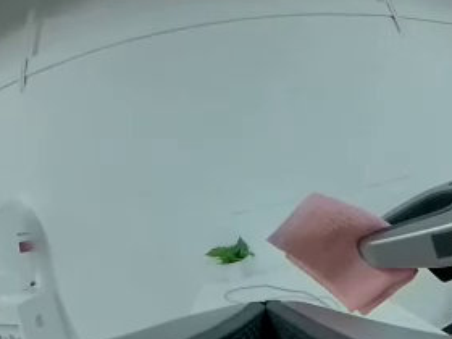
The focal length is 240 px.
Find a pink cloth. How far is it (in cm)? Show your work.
Position in the image: (325, 230)
Edge pixels: (320, 282), (376, 217)
Apparent size = √((376 − 320)² + (282 − 217)²) = 86 px
Actual size ≈ 7.4 cm
Depth = focal length × actual size / apparent size = 240 × 7.4 / 86 = 20.7 cm
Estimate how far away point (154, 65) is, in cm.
121.8
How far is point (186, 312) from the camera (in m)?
1.13
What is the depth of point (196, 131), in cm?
120.6
